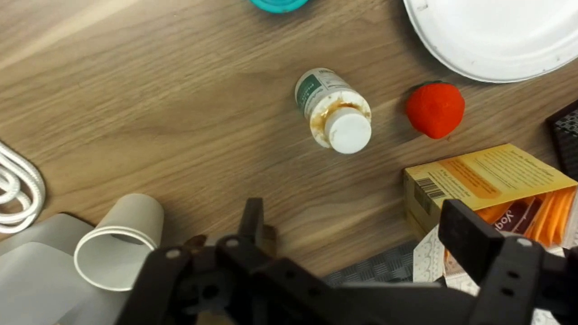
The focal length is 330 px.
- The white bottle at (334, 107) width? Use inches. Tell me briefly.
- The white bottle at (334, 107) is roughly 1.5 in across.
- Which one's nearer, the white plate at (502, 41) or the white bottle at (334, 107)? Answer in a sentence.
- Between the white bottle at (334, 107) and the white plate at (502, 41), the nearer to the camera turns out to be the white bottle.
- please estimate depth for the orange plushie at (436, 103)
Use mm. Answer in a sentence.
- The distance from the camera to the orange plushie at (436, 103) is 260 mm.
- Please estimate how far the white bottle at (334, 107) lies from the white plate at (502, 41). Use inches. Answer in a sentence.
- The white plate at (502, 41) lies at a distance from the white bottle at (334, 107) of about 7.0 in.
